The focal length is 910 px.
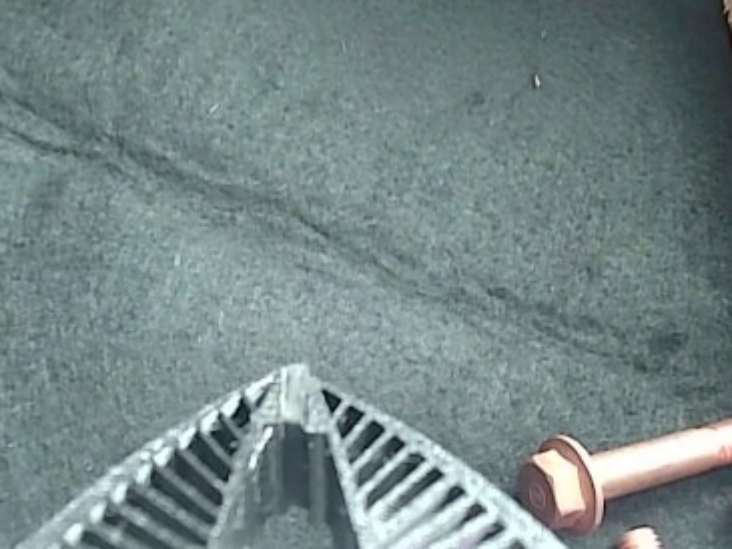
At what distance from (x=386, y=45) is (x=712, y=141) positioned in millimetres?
93

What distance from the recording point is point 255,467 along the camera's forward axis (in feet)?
0.37

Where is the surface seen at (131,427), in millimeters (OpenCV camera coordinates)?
(-43, 28, 169)

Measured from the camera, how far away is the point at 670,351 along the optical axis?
210mm

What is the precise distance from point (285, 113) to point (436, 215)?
42 mm

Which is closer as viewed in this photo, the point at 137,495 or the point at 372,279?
the point at 137,495

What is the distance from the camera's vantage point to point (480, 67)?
0.764 feet

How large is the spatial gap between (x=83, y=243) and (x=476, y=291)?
0.08 m

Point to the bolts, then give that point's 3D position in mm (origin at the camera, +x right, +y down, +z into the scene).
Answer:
(658, 461), at (59, 38, 184)

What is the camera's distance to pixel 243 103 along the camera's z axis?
208 millimetres

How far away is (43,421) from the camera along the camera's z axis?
16.5 cm

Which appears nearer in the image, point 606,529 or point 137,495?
point 137,495

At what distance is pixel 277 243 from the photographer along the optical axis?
0.19 metres

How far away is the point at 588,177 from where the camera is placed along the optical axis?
0.23 metres

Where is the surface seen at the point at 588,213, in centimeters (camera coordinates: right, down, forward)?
(5.4, -1.5, 22.1)

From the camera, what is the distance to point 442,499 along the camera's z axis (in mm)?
105

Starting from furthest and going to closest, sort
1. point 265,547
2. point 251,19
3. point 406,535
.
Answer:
1. point 251,19
2. point 265,547
3. point 406,535

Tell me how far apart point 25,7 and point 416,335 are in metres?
0.11
